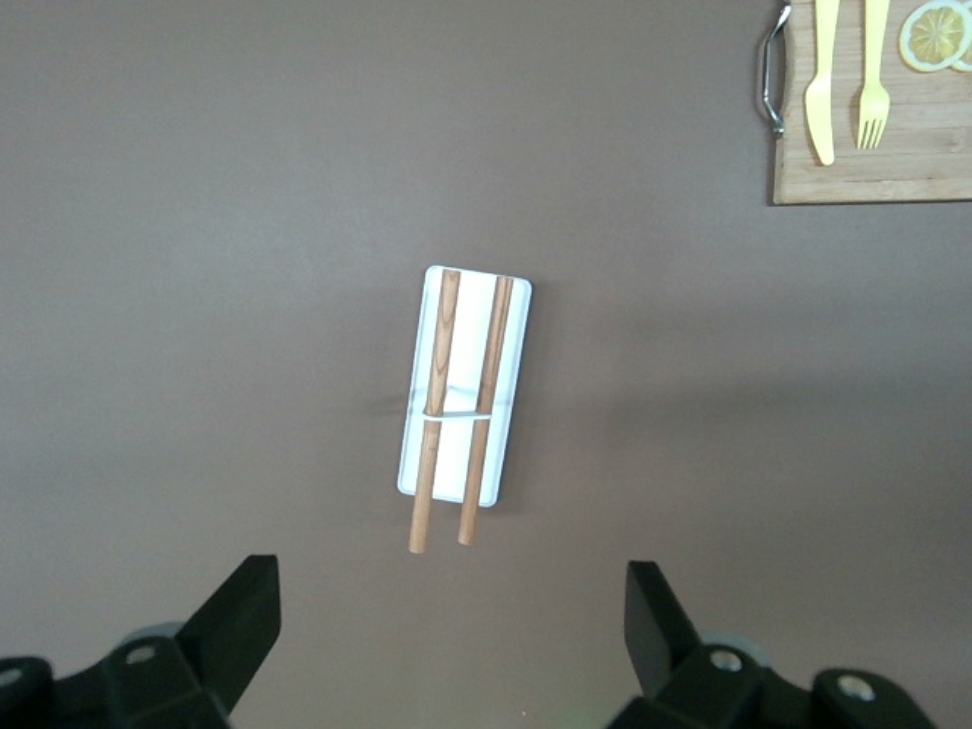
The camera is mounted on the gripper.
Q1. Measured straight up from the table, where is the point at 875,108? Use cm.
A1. It's 1.6 cm up.

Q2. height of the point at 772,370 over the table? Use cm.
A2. Its height is 0.0 cm.

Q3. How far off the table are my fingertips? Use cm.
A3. The drop is 44.3 cm.

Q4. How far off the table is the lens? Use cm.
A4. It's 59.5 cm up.

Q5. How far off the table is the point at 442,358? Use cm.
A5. Its height is 12.7 cm.

